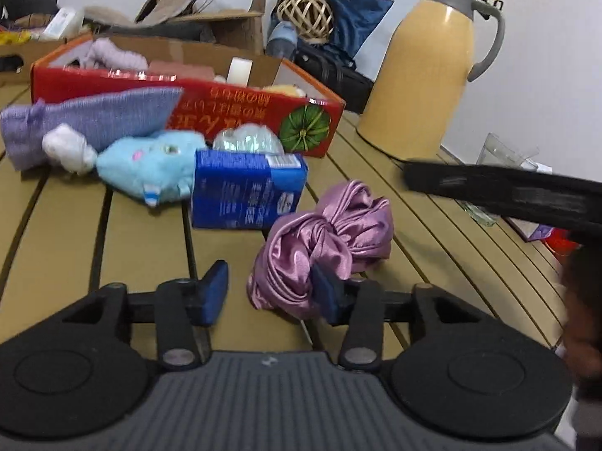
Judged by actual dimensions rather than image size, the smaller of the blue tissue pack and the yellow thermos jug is the blue tissue pack.
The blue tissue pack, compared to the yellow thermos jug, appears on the left side in the image.
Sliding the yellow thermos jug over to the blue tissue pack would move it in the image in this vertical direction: down.
